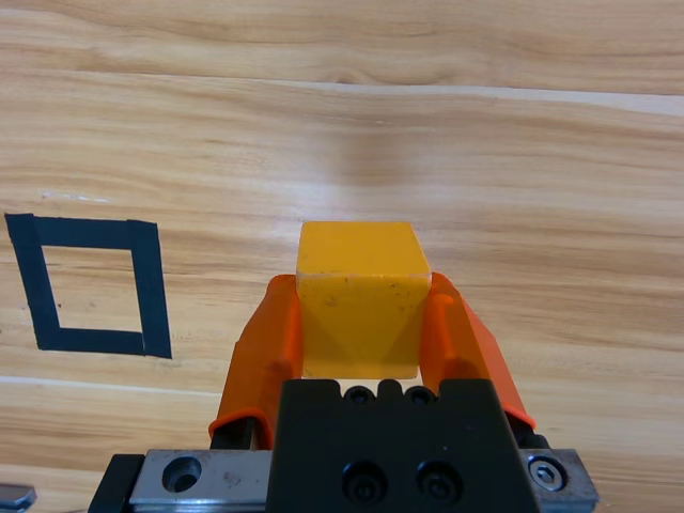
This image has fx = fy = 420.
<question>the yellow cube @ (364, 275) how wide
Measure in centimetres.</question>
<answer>3.8 centimetres</answer>
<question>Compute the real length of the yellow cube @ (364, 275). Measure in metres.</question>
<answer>0.053 metres</answer>
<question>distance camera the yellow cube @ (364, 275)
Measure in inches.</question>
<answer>4.9 inches</answer>
